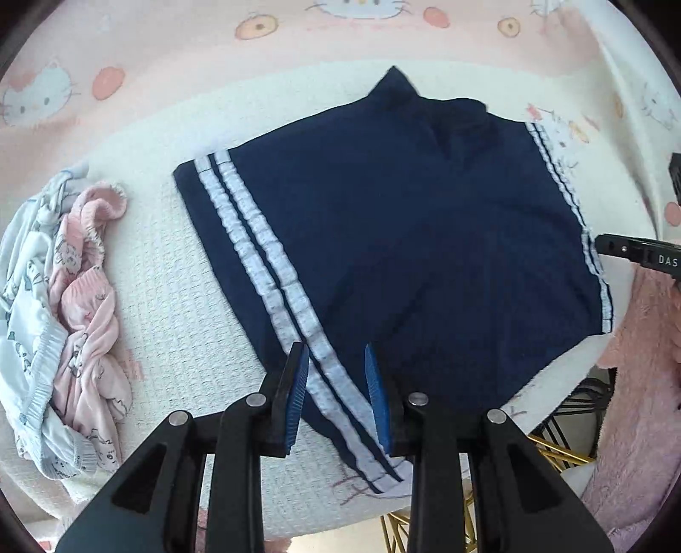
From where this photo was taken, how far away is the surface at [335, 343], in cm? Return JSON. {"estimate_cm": 15.4}
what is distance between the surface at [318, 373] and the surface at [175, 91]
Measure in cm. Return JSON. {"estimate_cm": 35.5}
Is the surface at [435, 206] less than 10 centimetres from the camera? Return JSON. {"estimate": false}
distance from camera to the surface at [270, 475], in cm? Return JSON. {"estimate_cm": 13.2}
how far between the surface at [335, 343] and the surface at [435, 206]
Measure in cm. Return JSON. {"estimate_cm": 12.0}
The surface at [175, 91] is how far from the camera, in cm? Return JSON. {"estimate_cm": 21.5}
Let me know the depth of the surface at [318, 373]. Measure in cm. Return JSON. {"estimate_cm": 14.9}
